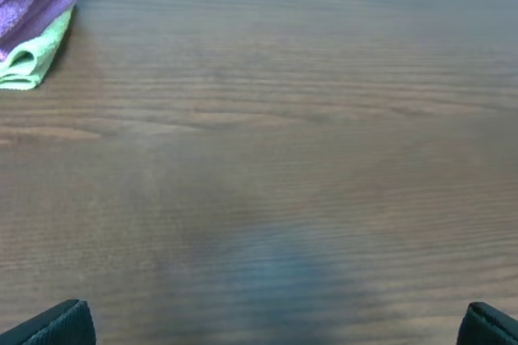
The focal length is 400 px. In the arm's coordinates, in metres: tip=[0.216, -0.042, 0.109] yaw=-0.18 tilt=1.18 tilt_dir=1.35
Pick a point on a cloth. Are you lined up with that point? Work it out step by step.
Cloth: at (17, 74)
Where the gripper would land, going straight down: below the image
Gap right in the image ≈ -0.191 m
Gap up in the image ≈ 0.229 m
Image right, in the arm's axes = (cos(yaw), sin(yaw)) = (cos(-0.18), sin(-0.18)) = (0.984, -0.179)
Image up, in the arm's axes = (-sin(yaw), cos(yaw)) = (0.179, 0.984)
Move = gap right * image right + gap up * image up = -0.191 * (0.984, -0.179) + 0.229 * (0.179, 0.984) = (-0.147, 0.260) m
Target = tip + move = (0.216, -0.042) + (-0.147, 0.260) = (0.069, 0.218) m
Length of the move = sqrt((-0.147)^2 + 0.260^2) = 0.299 m
Lined up (within 0.02 m)? 0.299 >= 0.02, so no
